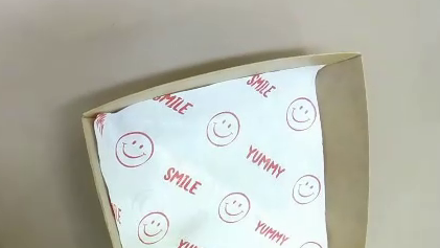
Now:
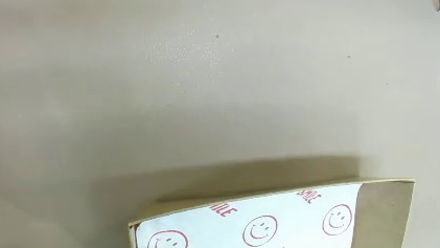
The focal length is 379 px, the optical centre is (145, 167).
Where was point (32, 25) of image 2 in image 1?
out of view
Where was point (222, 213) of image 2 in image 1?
[179, 111]
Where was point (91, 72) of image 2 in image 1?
[38, 8]
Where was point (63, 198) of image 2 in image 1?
[32, 126]
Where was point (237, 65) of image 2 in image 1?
out of view
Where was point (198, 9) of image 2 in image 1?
out of view
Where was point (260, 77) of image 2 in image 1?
out of view
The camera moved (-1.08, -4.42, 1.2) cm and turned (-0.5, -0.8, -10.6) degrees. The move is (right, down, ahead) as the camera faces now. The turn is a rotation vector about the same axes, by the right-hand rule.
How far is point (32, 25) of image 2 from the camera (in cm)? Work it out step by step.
In image 1: out of view, so can't triangulate
Estimated depth ≈ 13.9 cm
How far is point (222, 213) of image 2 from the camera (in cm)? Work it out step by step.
In image 1: (179, 111)
Lens distortion: small
Without the rotation = (179, 111) rotated by (0.5, 0.8, 10.6) degrees = (194, 115)
Disparity in y = 115 - 213 = -98 px
Pixels from centre = 115 - 167 = -52 px
Depth = (focal length * move down - pixels from centre * move ahead) / disparity = (379 * (-4.42) - (-52) * 1.2) / (-98) = (-1675.18 - (-62.4)) / (-98) = -1612.78 / (-98) = 16.5 cm
